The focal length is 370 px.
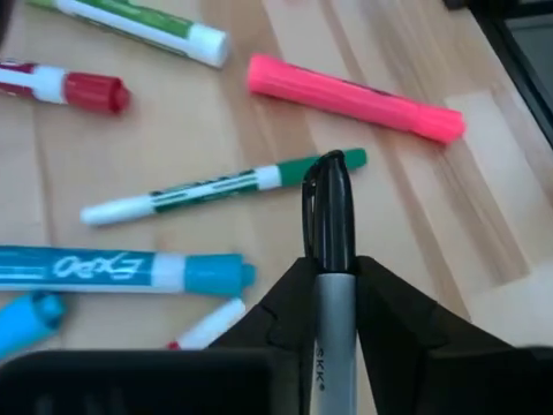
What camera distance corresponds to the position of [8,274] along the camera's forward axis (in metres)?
0.150

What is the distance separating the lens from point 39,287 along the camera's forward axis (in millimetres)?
152

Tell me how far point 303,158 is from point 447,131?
8.0cm

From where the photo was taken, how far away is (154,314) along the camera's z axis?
0.163 m

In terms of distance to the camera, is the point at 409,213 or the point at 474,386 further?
the point at 409,213

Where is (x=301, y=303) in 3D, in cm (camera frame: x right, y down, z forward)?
(0.5, 1.9, 7.4)

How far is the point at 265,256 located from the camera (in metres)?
0.176

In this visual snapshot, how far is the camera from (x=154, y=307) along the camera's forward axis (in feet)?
0.537

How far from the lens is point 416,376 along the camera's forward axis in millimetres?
60

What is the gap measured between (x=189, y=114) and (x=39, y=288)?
4.14 inches

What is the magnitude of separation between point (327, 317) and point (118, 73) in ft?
0.588

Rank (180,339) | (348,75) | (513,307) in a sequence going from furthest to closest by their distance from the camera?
(348,75)
(513,307)
(180,339)

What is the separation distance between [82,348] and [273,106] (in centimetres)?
14.6

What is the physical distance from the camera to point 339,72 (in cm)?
21.9

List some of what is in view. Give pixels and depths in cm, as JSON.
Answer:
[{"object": "green-capped white marker", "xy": [226, 190], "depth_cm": 17.7}, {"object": "pink highlighter", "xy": [355, 97], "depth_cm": 19.5}, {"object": "blue marker", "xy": [95, 268], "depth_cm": 15.2}]

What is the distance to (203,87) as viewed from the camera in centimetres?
20.7

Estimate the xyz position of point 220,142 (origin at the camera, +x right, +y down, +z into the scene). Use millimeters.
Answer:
(-28, -34, 196)
